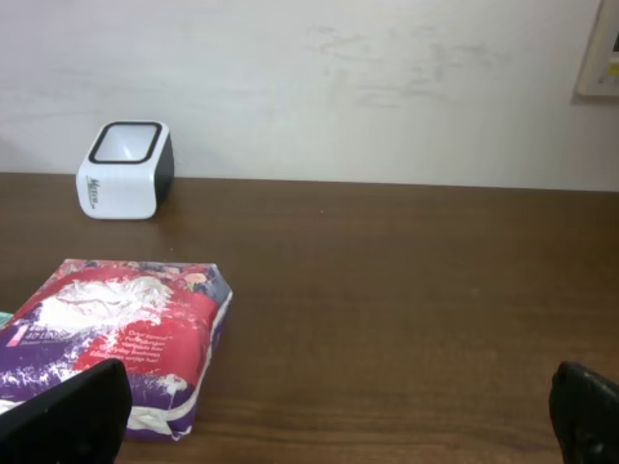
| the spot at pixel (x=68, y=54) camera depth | 566 mm |
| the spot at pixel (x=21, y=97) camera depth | 599 mm |
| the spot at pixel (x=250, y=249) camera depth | 464 mm |
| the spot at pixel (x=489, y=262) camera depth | 441 mm |
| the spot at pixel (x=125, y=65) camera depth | 568 mm |
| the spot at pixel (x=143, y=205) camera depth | 510 mm |
